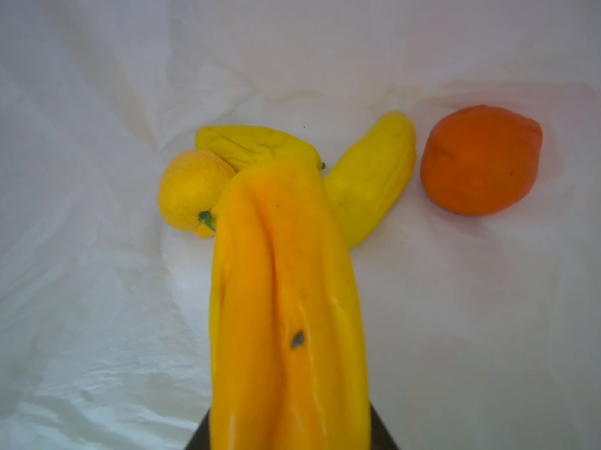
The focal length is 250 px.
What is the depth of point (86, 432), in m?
0.159
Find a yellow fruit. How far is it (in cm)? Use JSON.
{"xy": [198, 175], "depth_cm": 19.6}
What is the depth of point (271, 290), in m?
0.077
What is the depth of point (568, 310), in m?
0.164
